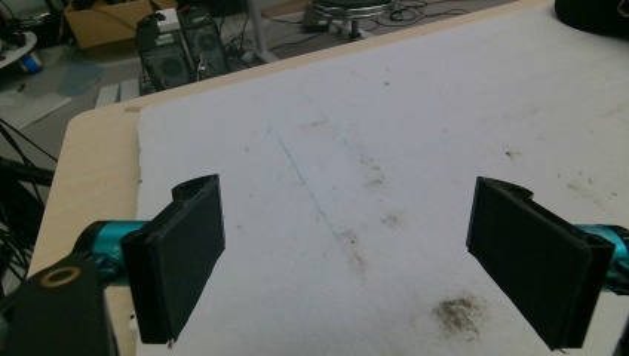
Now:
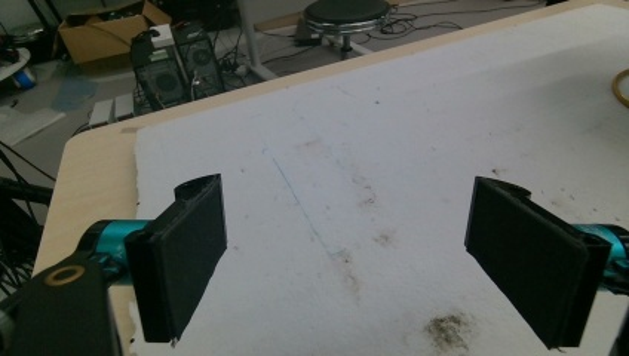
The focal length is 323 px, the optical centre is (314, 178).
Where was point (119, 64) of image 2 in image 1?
[125, 49]
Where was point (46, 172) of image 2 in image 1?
[53, 156]
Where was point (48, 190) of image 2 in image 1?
[52, 172]
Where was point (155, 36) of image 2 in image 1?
[160, 20]
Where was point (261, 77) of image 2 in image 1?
[268, 62]
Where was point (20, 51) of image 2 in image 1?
[26, 34]
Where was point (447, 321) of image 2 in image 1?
[456, 303]
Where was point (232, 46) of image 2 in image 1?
[238, 32]
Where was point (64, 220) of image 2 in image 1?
[66, 197]
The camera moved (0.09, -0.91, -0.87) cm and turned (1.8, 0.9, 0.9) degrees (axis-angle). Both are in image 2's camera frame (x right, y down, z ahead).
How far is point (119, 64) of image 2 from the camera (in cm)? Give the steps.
Match in image 1: (125, 49)
Lens distortion: small
Corrected for the turn = (125, 49) rotated by (-1.8, -0.9, -0.9) degrees = (118, 62)
Disparity in y = 62 − 64 = -2 px, too small to triangulate
Depth ≈ 224.9 cm
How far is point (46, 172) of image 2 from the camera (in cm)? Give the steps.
Match in image 1: (53, 156)
Lens distortion: small
Corrected for the turn = (53, 156) rotated by (-1.8, -0.9, -0.9) degrees = (45, 170)
Disparity in y = 170 − 172 = -2 px, too small to triangulate
Depth ≈ 139.6 cm
